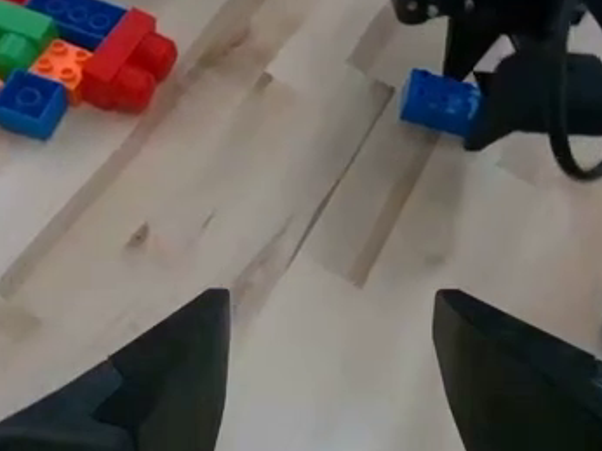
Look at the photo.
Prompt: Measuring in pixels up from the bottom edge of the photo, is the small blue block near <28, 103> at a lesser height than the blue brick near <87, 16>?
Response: yes

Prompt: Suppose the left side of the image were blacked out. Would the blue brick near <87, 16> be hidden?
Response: yes

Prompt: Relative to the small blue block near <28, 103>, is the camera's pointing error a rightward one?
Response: yes

